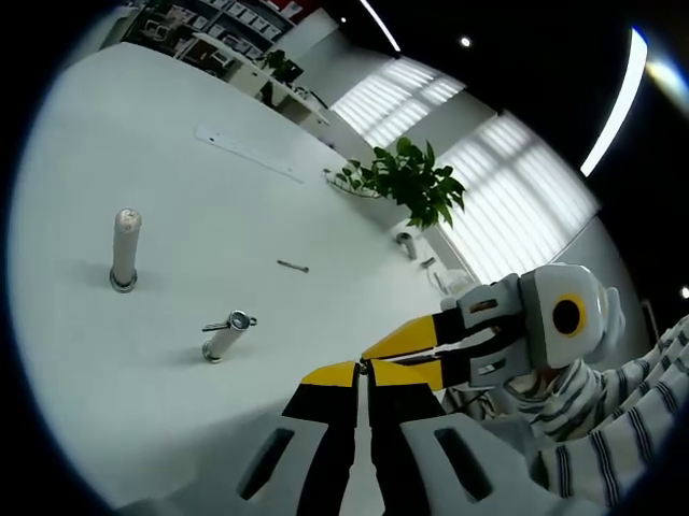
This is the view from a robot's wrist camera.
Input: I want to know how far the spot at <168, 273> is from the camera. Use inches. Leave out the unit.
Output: 5.7
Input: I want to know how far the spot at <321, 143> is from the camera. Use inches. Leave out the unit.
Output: 42.2
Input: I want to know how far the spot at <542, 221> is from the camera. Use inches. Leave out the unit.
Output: 71.2
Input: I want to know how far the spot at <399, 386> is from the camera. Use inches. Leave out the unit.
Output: 3.2
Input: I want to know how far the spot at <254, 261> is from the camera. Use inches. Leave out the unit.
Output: 9.6
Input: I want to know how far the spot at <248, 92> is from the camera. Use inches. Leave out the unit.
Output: 73.2
